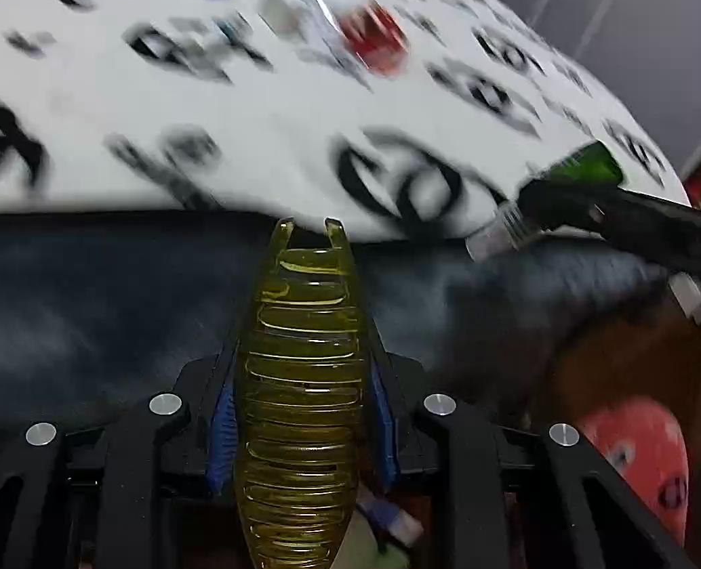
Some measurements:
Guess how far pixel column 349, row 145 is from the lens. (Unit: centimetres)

24.2

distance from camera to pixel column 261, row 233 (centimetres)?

18.4

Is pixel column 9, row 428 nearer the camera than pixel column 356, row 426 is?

No

